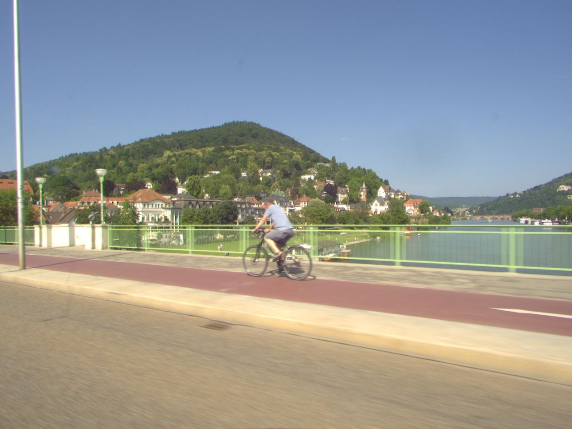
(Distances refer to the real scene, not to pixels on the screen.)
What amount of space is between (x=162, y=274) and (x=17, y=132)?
19.6 ft

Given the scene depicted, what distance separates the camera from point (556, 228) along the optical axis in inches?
302

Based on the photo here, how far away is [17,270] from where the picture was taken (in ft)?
31.5

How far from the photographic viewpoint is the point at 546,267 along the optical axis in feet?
25.6

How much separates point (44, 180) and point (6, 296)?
13.4 metres

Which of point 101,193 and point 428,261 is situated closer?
point 428,261

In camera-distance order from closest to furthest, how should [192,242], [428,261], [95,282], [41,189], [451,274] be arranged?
[95,282]
[451,274]
[428,261]
[192,242]
[41,189]

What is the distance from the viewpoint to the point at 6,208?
7226 centimetres

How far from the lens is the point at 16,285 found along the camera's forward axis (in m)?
8.31

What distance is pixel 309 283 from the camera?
7277mm

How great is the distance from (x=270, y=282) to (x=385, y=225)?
12.3 feet

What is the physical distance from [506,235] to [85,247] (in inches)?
657

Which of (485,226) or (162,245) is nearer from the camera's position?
(485,226)

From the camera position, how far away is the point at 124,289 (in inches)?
273

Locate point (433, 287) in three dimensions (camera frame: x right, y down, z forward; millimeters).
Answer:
(2778, 1335, 6719)

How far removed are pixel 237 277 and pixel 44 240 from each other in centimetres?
1494

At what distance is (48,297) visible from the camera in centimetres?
706

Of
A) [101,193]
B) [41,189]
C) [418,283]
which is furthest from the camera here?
[41,189]

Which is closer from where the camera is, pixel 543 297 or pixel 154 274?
pixel 543 297

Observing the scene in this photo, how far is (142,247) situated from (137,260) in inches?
133

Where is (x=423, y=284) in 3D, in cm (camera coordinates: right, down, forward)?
(273, 134, 710)

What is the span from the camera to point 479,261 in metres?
8.43

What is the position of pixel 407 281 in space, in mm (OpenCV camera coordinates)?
(2541, 1340, 7423)
